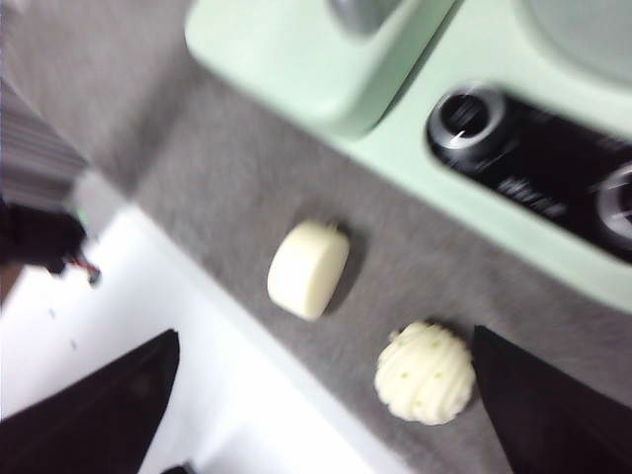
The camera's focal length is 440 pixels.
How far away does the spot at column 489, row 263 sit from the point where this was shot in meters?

0.269 metres.

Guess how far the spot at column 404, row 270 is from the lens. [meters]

0.294 metres.

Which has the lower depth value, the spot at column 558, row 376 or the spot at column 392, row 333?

The spot at column 558, row 376.

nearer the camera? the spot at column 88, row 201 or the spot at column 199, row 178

The spot at column 199, row 178.

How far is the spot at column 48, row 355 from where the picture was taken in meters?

0.458 metres.

